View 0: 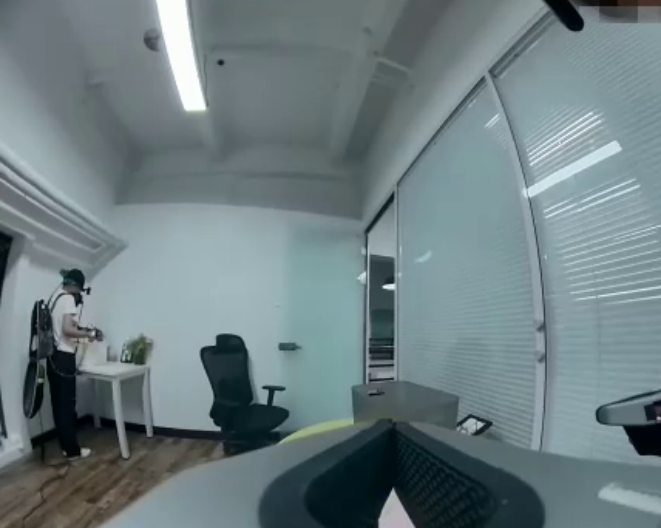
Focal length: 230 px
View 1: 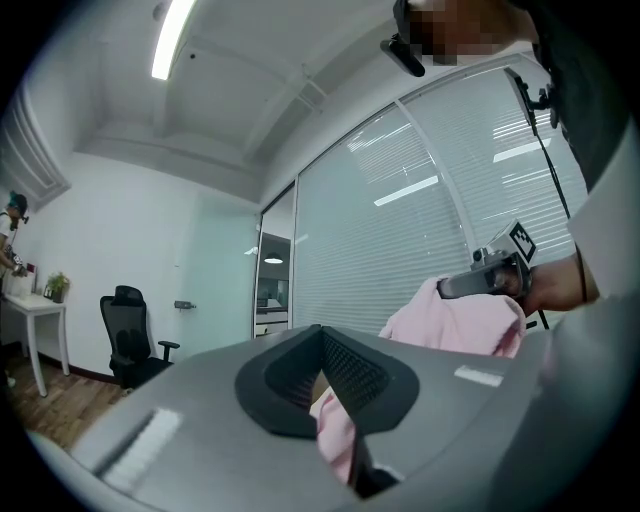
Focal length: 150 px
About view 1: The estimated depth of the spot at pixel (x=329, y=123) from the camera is 129.0 cm.
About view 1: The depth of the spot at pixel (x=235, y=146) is 208.0 cm.
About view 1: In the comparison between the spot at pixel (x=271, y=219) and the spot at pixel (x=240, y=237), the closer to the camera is the spot at pixel (x=240, y=237).
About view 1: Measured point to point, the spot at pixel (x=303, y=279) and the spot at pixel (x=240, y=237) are 126.6 cm apart.
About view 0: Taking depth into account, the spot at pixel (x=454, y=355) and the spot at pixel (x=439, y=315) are 24.2 cm apart.
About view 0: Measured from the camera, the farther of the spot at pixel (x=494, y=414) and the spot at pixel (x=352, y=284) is the spot at pixel (x=352, y=284).
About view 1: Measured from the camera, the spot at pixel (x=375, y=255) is 73.3 cm away.
